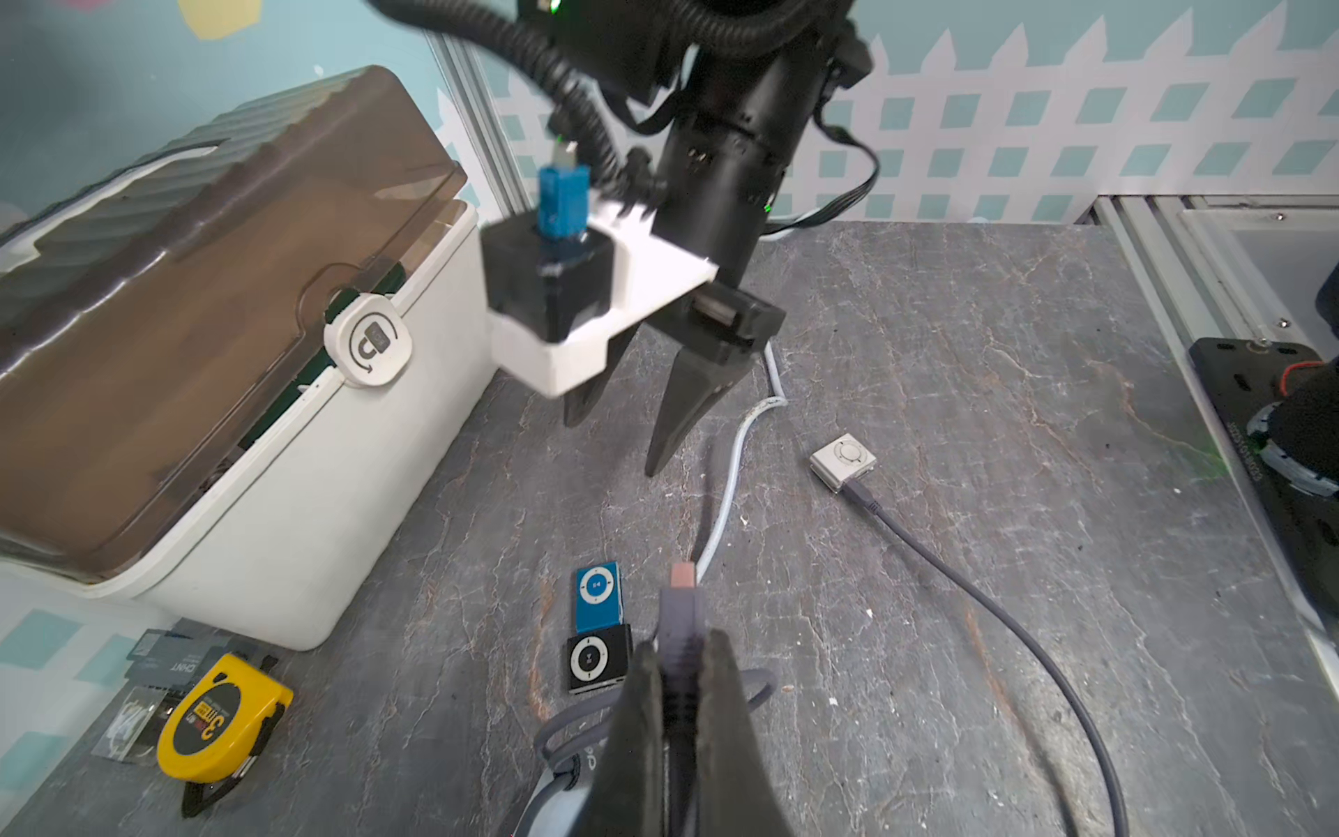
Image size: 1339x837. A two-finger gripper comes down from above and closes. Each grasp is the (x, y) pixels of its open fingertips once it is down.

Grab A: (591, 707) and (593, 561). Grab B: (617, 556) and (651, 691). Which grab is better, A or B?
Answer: A

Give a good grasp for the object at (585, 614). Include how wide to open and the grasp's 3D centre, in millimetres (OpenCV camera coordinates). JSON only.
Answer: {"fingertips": [[555, 635], [646, 615]], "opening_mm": 60, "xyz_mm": [-48, 133, 302]}

